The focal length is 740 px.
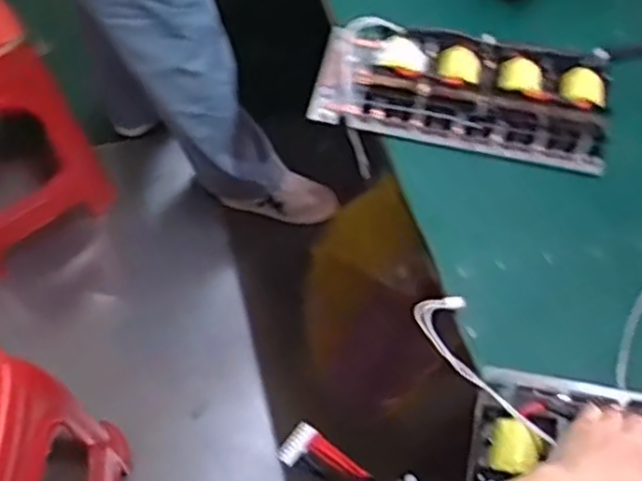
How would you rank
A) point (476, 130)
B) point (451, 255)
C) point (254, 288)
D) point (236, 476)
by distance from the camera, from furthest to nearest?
point (254, 288), point (236, 476), point (476, 130), point (451, 255)

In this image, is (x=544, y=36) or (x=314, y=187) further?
(x=314, y=187)

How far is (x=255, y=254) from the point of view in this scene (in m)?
1.552

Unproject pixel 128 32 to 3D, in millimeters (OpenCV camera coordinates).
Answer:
(-324, -351, 1228)

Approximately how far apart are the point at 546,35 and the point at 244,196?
78.0 cm

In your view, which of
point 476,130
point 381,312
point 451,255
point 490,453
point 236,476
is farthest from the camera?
point 236,476

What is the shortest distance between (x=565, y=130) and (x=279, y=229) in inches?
33.85

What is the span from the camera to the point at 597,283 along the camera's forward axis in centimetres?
69.5

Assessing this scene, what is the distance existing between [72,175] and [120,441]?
1.644 ft

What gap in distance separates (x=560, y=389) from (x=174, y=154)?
1.165 meters

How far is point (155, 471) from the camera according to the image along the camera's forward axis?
4.164 ft

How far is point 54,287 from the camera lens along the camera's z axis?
5.203ft

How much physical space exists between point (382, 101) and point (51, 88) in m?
0.778

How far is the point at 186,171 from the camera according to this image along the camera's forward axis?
5.251 feet

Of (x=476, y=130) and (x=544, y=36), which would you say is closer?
(x=476, y=130)

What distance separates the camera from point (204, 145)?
137.5 centimetres

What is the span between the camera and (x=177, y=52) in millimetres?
1225

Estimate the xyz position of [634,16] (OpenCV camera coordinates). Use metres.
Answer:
(0.363, -0.261, 0.886)

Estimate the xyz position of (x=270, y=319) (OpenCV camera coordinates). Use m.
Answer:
(-0.108, 0.167, 1.557)

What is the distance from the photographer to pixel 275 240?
1537 millimetres

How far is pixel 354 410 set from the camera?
1.255 m

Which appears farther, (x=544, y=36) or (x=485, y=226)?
(x=544, y=36)

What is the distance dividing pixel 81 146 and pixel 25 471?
2.232 ft
